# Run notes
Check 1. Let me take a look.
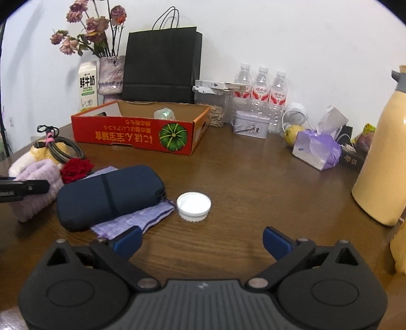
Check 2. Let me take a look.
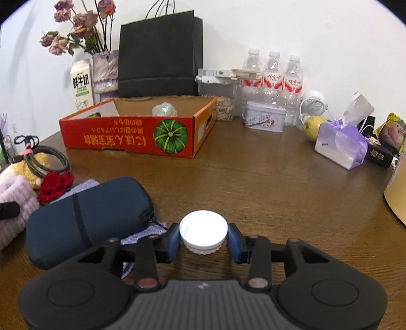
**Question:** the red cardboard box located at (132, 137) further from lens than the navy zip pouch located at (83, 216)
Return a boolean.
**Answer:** True

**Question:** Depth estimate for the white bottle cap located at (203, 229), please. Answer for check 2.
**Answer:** Around 0.138 metres

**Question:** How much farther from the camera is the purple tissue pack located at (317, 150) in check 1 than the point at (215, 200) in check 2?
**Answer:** 0.172 metres

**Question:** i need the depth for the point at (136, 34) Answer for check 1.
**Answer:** Around 0.455 metres

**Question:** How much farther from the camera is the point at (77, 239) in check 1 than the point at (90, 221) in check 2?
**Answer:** 0.031 metres

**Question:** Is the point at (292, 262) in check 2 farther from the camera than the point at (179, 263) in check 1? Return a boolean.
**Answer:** False

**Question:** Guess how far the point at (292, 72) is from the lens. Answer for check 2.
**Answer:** Around 0.435 metres

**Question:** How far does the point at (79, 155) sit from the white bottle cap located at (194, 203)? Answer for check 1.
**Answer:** Around 0.261 metres

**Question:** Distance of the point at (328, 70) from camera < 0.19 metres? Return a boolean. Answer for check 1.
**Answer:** False

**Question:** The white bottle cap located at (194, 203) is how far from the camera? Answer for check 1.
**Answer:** Around 0.227 metres

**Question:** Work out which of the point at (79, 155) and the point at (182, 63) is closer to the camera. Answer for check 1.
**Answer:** The point at (79, 155)

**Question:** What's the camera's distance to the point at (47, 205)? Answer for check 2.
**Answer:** Around 0.148 metres

